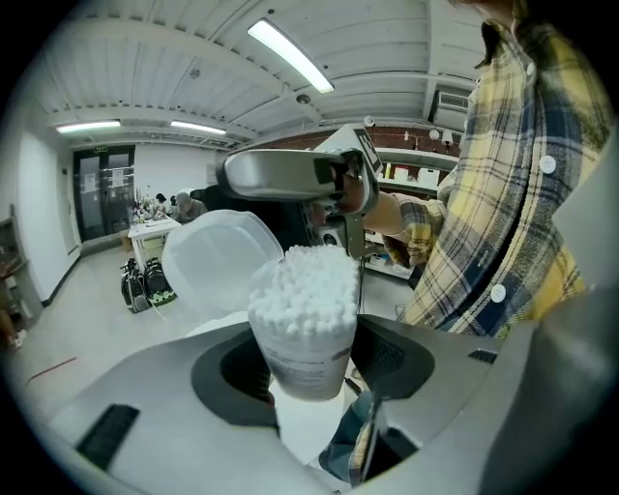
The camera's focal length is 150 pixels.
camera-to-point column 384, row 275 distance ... 6.9 ft
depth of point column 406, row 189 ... 5.8 ft
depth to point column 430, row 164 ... 5.1 ft
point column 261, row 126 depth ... 9.9 ft
